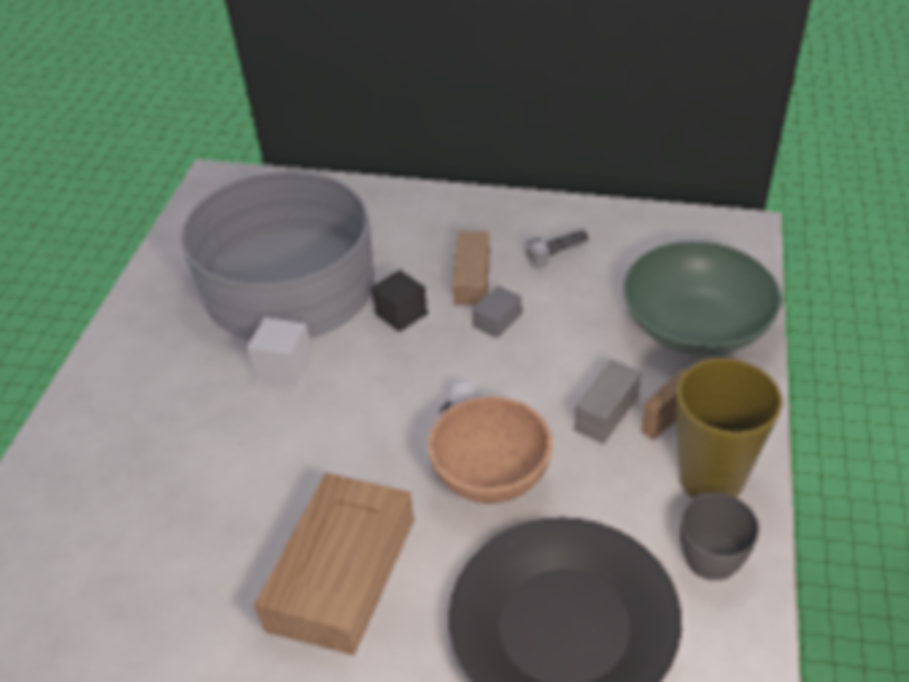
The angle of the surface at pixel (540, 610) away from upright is 90 degrees.
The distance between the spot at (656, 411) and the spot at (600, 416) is 5 centimeters.
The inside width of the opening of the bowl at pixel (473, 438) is 9 centimeters.
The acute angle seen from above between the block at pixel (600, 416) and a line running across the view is 56 degrees.
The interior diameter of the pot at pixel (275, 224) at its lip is 17 centimeters.
